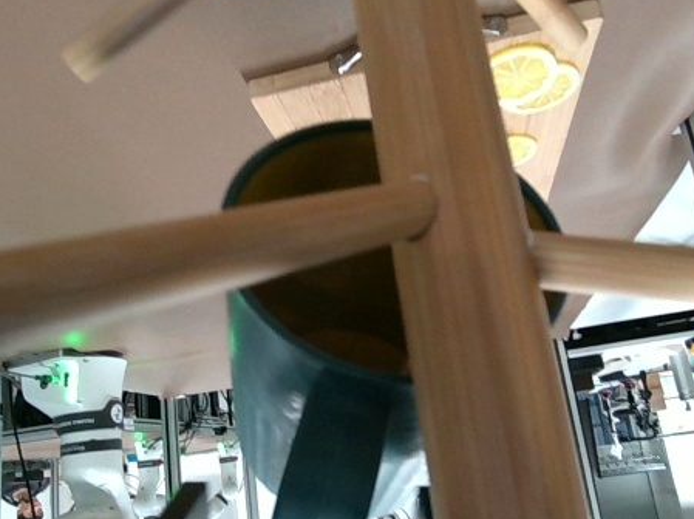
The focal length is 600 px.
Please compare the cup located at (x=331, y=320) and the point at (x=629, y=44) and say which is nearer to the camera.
The cup located at (x=331, y=320) sits closer.
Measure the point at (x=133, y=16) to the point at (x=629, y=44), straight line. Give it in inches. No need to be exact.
Roughly 16 in.
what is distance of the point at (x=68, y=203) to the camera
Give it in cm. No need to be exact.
Roughly 56 cm from the viewpoint.
